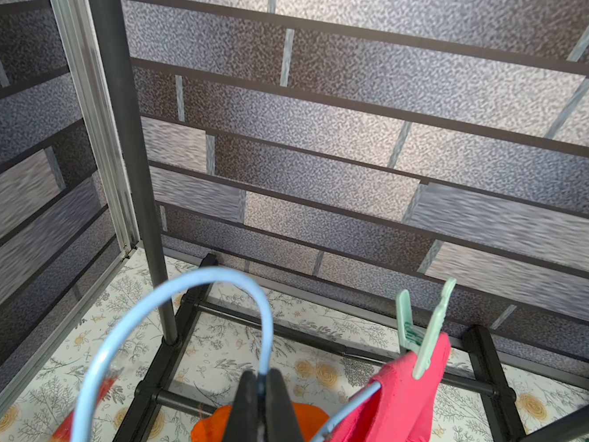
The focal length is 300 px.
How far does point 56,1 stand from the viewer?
1.235 feet

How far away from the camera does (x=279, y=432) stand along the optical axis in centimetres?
7.0

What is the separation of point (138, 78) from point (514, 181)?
597mm

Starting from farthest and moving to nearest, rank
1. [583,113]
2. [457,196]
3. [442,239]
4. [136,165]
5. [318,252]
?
[318,252], [442,239], [457,196], [583,113], [136,165]

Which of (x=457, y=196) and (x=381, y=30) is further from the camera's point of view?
(x=457, y=196)

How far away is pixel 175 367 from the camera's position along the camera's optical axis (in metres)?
0.491

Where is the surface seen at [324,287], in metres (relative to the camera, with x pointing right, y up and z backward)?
(0.060, -0.137, -0.670)

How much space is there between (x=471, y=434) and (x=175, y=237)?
64.4 centimetres

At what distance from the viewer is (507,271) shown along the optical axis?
566 millimetres

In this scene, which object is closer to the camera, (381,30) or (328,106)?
(381,30)

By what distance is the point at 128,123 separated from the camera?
0.243 metres

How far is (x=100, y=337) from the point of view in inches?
19.61

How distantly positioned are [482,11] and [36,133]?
1.999 feet

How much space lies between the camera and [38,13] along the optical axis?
36.3 cm

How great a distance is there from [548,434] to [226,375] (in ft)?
1.501

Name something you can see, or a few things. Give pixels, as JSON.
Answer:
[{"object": "mint green clothespin", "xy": [425, 337]}, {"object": "light blue wire hanger", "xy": [210, 274]}]

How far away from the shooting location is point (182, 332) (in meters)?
0.505

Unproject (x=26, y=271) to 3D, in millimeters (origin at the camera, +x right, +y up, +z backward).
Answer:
(-442, -78, -439)
